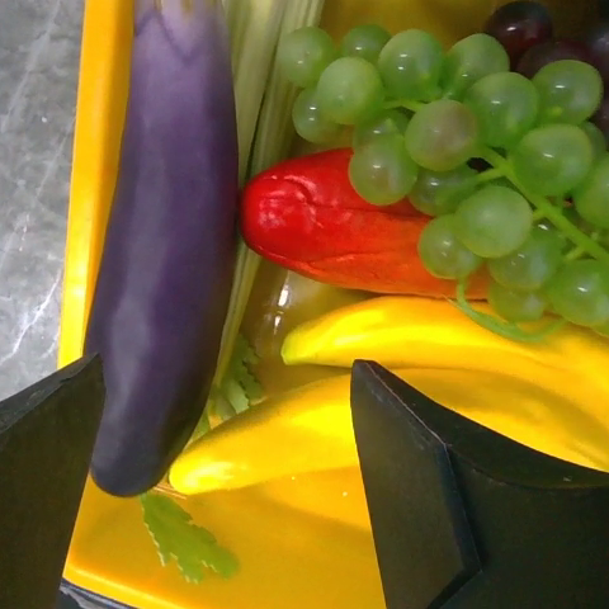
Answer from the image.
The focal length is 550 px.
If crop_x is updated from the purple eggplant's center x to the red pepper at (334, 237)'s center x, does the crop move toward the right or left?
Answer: right
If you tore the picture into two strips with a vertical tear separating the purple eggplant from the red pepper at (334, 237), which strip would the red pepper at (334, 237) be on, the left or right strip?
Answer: right
